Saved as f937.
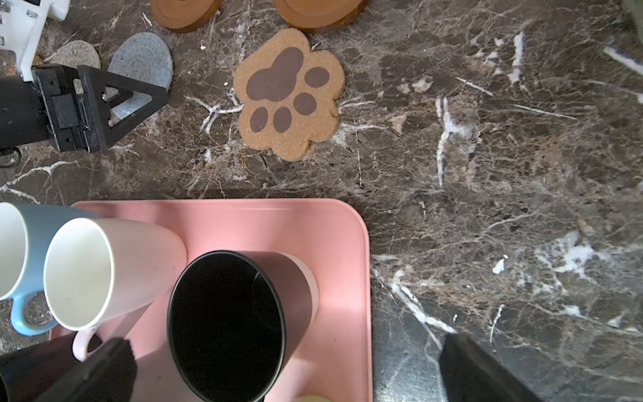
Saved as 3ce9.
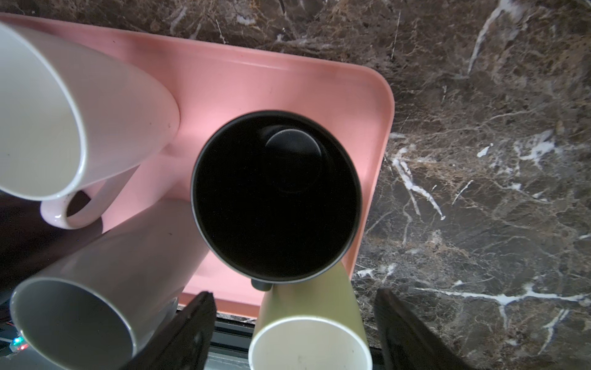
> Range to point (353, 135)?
Its depth is about 0.19 m.
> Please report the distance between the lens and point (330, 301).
The depth is 0.14 m.
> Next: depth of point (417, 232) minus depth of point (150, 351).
About 0.16 m further away.
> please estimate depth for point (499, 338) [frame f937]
Looks like 0.26 m.
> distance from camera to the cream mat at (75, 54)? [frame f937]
Looks like 0.40 m.
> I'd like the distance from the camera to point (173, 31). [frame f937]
Roughly 0.36 m from the viewpoint.
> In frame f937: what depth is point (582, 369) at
Looks like 0.25 m.
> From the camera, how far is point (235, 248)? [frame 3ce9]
About 0.13 m from the camera.
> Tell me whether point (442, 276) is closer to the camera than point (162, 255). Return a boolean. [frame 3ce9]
false
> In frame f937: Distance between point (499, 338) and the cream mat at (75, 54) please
It's about 0.56 m.
